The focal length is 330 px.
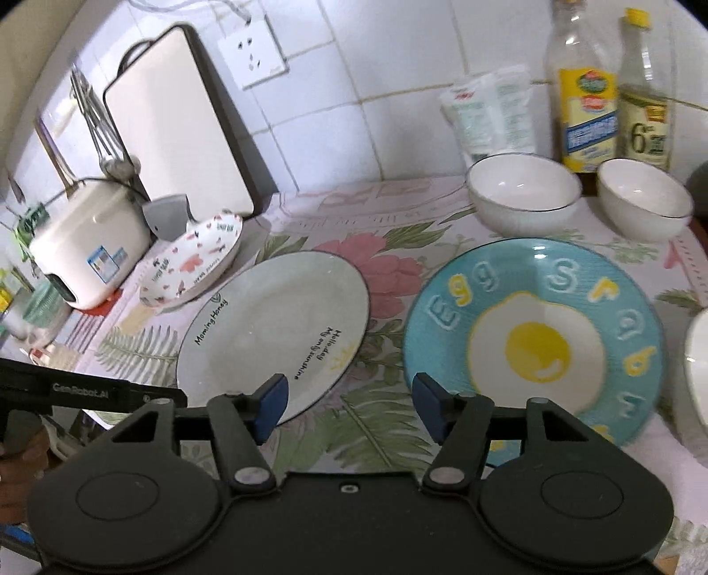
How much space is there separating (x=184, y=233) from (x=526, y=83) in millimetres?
620

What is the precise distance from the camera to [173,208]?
0.557 m

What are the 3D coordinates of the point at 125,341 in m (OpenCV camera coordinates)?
(-0.346, 0.055, 0.427)

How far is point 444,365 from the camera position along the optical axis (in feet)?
0.739

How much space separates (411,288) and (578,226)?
7.94 inches

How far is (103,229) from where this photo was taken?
50.8 centimetres

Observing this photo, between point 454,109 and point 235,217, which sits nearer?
point 454,109

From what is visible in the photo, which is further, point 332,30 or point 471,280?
point 332,30

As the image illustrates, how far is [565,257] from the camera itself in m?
0.233

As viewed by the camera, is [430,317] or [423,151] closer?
[430,317]

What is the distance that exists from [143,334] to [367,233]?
1.154 feet

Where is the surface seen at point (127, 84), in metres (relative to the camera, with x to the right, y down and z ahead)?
(-0.395, -0.398, 0.388)

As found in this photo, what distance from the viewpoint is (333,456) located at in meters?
0.220

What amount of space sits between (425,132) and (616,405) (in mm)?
387

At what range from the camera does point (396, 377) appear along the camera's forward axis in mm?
248

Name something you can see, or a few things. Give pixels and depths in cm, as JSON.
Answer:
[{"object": "table", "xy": [309, 212], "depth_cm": 46.7}, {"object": "blue egg plate", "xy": [531, 336], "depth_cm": 22.7}, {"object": "bottles", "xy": [584, 97], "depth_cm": 22.3}]

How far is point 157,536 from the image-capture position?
1.40 inches

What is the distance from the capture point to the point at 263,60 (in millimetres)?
351
